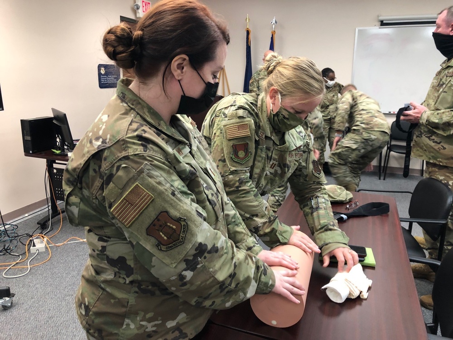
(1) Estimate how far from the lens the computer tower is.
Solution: 12.4 ft
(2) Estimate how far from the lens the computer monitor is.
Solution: 12.3 ft
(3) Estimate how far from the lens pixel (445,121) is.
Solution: 9.4 ft
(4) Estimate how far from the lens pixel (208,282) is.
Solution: 5.2 ft
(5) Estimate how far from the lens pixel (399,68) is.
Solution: 17.5 ft
